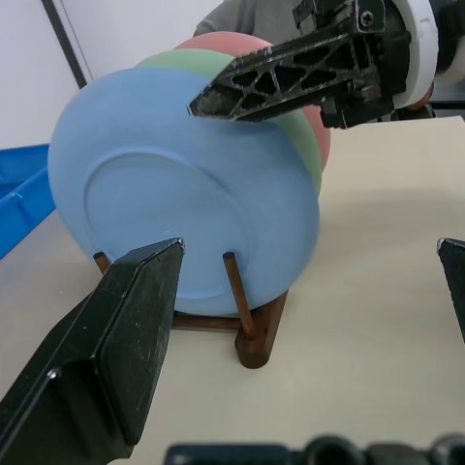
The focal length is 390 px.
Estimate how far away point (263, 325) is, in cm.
28.5
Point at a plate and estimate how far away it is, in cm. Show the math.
Position in the image: (143, 173)
Endpoints: (62, 115), (306, 264)
Apparent size = √((306 − 62)² + (264 − 115)²) = 286 px
Physical size ≈ 17.3 cm
Depth = focal length × physical size / apparent size = 390 × 17.3 / 286 = 23.6 cm
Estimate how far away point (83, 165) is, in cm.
22.4
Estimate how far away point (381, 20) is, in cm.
14.2
